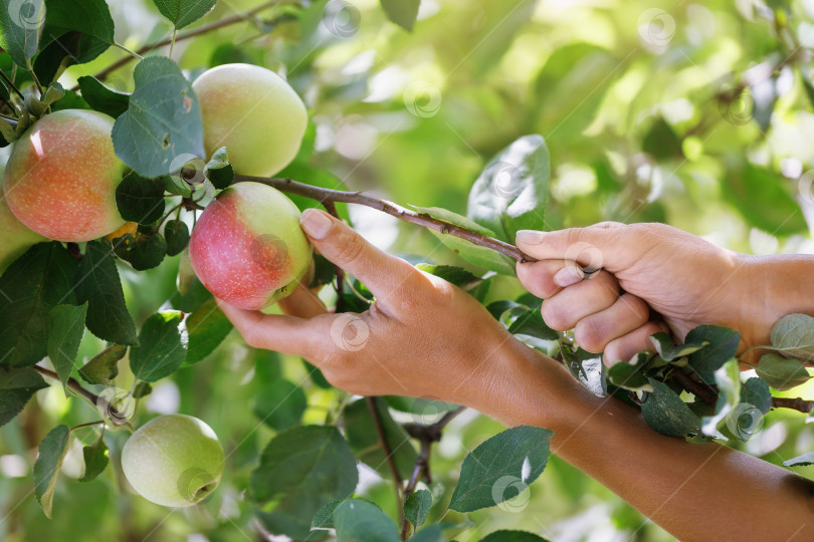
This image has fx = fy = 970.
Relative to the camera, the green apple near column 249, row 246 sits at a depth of 477 millimeters.
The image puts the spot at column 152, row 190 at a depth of 468 millimeters.
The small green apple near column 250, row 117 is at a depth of 508 millimeters.
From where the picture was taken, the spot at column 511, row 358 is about 528 millimeters away.
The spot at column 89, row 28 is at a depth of 486 millimeters.
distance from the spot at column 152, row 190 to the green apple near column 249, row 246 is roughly 54 millimeters
